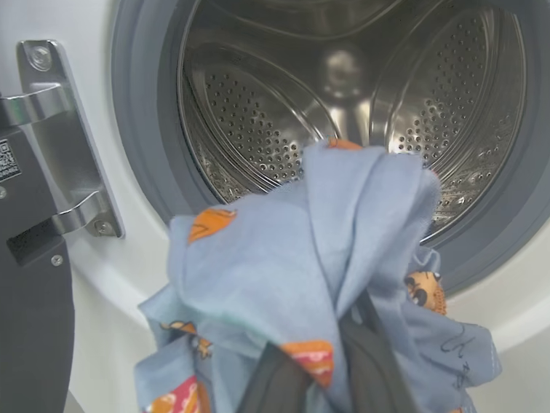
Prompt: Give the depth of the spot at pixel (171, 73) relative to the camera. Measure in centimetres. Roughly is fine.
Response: Approx. 26 centimetres.

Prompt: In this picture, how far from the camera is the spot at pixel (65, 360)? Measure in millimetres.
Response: Approx. 267 millimetres.

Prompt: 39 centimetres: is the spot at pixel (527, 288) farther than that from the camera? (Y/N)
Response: N.

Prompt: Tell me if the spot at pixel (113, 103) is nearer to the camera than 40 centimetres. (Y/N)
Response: Y.

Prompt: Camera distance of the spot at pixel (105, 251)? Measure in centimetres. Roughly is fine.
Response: Approx. 32 centimetres.

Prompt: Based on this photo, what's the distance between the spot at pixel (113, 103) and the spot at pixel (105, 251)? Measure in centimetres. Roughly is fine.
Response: Approx. 13 centimetres.

